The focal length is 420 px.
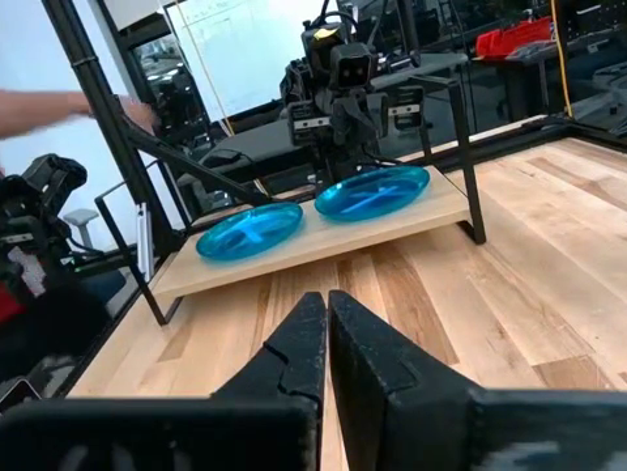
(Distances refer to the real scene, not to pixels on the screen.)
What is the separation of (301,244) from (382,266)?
10.1 cm

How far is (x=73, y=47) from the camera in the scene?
646 millimetres

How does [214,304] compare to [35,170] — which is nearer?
[214,304]

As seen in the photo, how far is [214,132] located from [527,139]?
2.819 meters

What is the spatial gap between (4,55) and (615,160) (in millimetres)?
3191

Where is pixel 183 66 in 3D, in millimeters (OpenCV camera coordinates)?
(-986, -1278, 3124)

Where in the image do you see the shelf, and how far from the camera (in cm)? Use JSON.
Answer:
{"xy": [290, 255], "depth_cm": 50.3}

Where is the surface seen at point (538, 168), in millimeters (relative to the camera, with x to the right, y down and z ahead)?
(326, -98, 640)

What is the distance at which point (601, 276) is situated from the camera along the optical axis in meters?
0.382

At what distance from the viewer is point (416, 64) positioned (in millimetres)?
1027

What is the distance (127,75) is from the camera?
10.665ft

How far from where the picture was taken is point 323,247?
0.495 m

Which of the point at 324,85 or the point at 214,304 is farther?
the point at 324,85

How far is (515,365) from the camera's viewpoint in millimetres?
317

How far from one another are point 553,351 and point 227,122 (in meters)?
3.119

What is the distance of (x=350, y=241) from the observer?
49.1 centimetres

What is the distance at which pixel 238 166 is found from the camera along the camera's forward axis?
1076 mm

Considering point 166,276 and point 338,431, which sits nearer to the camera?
point 338,431
